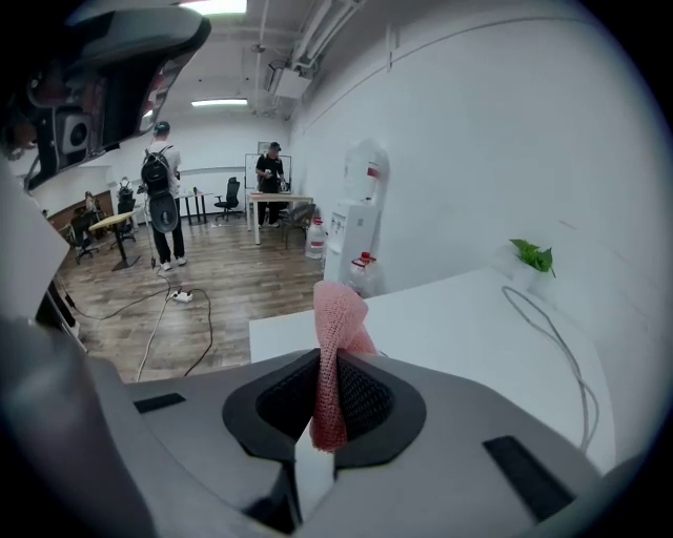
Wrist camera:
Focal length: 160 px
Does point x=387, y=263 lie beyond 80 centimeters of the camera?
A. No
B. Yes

B.

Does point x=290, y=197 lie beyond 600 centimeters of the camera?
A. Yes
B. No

B.

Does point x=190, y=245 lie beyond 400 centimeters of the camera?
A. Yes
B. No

B.

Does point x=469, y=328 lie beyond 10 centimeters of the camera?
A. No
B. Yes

B.

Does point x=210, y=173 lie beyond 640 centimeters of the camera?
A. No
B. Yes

A.

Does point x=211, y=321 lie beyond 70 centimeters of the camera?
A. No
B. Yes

B.

